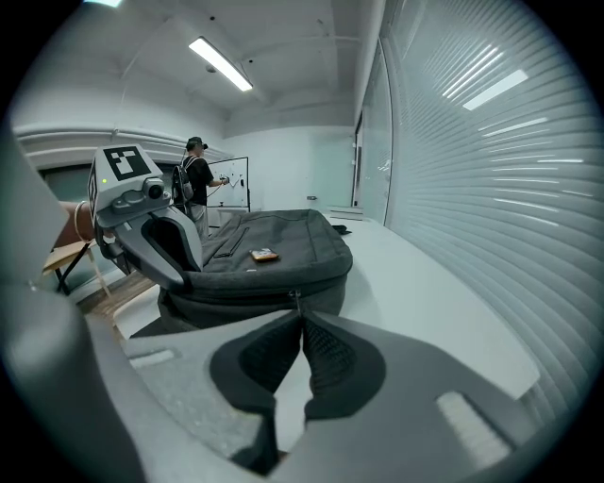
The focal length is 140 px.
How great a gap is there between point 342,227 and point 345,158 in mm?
2672

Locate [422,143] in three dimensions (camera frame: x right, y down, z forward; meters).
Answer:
(0.479, -0.396, 0.407)

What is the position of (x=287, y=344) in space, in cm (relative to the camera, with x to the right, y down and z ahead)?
(-1.1, 6.7, 8.1)

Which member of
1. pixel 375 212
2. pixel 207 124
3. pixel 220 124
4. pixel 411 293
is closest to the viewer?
pixel 411 293

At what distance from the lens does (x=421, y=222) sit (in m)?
0.454

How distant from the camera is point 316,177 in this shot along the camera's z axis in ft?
9.212

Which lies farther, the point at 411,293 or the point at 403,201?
the point at 403,201

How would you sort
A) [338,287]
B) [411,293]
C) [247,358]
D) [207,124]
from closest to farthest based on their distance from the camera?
[247,358]
[338,287]
[411,293]
[207,124]

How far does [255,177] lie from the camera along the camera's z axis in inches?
122.15

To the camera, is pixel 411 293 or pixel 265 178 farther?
pixel 265 178

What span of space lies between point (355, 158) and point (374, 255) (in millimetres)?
2876

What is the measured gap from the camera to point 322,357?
0.233 feet

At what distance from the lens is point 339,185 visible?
2749mm

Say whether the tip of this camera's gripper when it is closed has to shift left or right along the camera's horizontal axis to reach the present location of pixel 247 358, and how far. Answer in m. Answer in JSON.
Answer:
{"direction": "left", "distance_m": 0.018}

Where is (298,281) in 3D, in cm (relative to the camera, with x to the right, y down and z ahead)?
(-0.5, 3.9, 13.9)

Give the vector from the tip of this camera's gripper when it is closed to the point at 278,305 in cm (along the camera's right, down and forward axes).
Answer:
(-1.8, 1.2, 3.2)

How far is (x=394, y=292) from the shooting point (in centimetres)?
21.9

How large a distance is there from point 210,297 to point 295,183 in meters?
3.112

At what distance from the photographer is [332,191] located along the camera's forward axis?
110.86 inches

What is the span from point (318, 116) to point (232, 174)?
2165mm

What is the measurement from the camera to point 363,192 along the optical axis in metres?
1.596

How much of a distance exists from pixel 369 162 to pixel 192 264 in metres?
1.684

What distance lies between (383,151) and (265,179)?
2.744 meters

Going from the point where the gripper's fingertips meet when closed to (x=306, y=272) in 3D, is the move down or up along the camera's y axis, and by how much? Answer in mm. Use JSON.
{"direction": "up", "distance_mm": 22}

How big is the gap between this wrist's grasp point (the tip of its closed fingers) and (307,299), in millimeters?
44

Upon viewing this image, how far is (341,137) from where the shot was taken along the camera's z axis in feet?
8.104

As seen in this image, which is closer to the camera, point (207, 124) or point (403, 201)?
point (403, 201)
